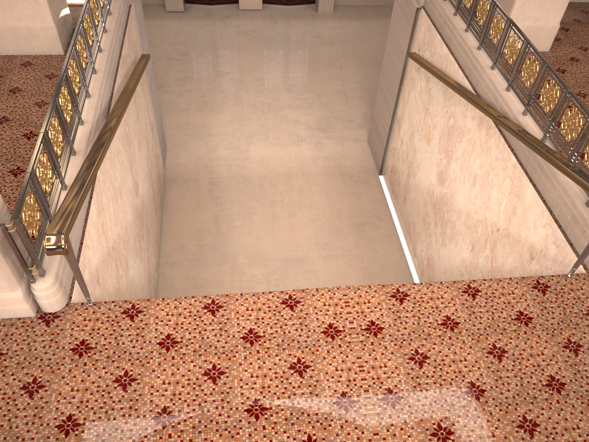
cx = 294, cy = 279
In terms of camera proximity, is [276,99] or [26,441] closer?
[26,441]

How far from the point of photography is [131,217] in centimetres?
593

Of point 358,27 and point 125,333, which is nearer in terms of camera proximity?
point 125,333

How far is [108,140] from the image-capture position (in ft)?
13.8

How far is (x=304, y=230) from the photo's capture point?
27.6ft

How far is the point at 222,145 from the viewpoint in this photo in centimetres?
976

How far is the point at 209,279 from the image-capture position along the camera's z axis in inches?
301

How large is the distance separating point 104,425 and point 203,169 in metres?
6.86

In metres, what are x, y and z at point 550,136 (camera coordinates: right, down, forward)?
(2.66, -1.48, 5.26)

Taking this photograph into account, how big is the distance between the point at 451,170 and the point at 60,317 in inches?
195

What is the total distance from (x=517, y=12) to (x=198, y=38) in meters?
8.54

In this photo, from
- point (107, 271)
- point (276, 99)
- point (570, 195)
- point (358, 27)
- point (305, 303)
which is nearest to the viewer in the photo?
point (305, 303)

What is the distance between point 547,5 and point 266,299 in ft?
17.1

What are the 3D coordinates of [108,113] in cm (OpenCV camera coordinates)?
(-188, -168, 513)

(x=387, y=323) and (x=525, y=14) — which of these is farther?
(x=525, y=14)

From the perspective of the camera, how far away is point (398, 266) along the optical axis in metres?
8.01

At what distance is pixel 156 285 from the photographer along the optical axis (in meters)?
7.43

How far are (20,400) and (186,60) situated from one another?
10.4 m

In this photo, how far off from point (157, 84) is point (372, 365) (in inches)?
380

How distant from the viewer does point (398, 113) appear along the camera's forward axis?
27.4 feet

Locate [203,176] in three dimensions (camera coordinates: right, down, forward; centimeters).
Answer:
(-164, -184, 914)

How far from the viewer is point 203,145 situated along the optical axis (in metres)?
9.72

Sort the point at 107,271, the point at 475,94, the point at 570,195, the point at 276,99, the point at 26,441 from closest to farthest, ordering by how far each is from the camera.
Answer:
the point at 26,441
the point at 570,195
the point at 107,271
the point at 475,94
the point at 276,99
